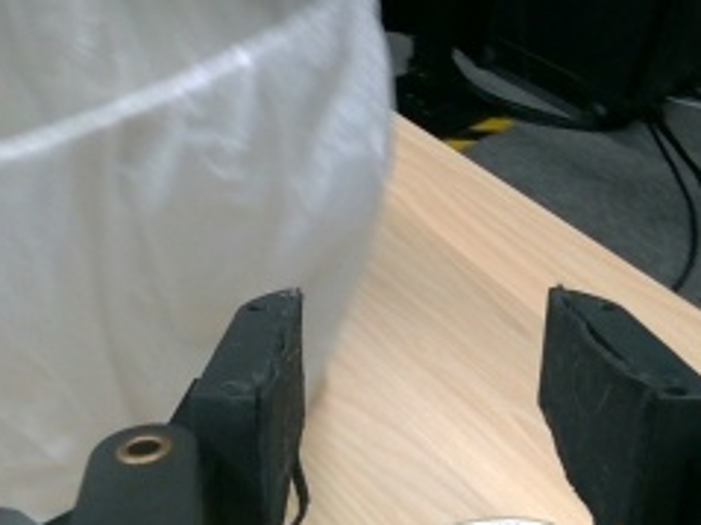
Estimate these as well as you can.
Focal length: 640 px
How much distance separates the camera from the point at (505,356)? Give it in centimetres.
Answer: 40.8cm, roughly.
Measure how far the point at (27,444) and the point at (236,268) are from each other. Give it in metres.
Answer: About 0.089m.
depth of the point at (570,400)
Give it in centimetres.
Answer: Around 8.8cm.
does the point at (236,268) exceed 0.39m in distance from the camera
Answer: No.
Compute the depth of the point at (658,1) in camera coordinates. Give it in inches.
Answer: Around 57.6in.
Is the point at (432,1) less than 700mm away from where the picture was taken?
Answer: No.
